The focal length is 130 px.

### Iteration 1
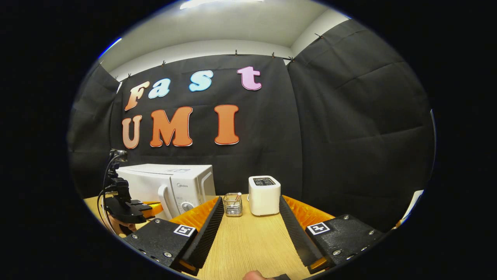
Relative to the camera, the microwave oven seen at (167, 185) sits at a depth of 28.6 centimetres.
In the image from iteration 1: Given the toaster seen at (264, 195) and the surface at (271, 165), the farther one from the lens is the surface at (271, 165).

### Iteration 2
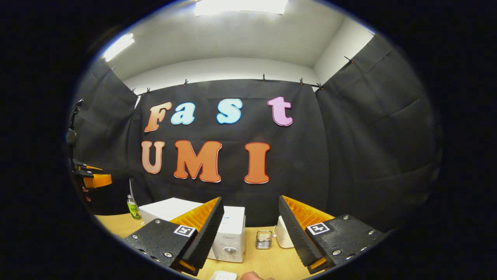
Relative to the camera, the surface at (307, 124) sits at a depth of 82.2 centimetres.
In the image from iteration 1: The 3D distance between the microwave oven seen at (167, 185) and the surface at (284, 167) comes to 68.9 centimetres.
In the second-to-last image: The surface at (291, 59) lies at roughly 92.9 centimetres from the camera.
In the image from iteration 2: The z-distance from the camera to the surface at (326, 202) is 65.9 centimetres.
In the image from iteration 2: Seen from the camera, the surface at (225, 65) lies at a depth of 164.9 centimetres.
